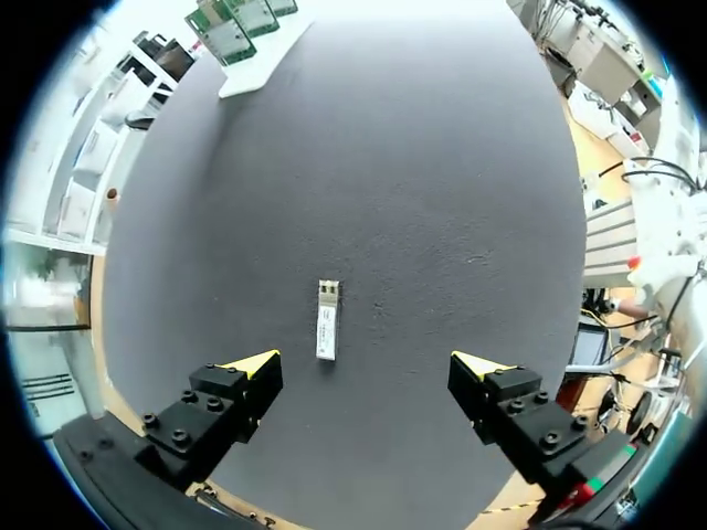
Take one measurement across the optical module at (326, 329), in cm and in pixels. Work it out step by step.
Actual span ~ 5.8 cm
Edge pixels: (325, 360), (329, 279)
Apparent span = sqrt((329 - 325)**2 + (360 - 279)**2) = 81 px
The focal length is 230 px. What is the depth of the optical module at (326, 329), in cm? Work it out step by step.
Depth = focal length * actual span / apparent span = 230 * 5.8 / 81 = 16.5 cm
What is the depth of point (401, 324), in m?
0.159
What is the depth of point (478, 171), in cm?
16.3
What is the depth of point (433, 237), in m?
0.162
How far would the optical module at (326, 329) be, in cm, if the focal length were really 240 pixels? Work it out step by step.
Depth = focal length * actual span / apparent span = 240 * 5.8 / 81 = 17.2 cm
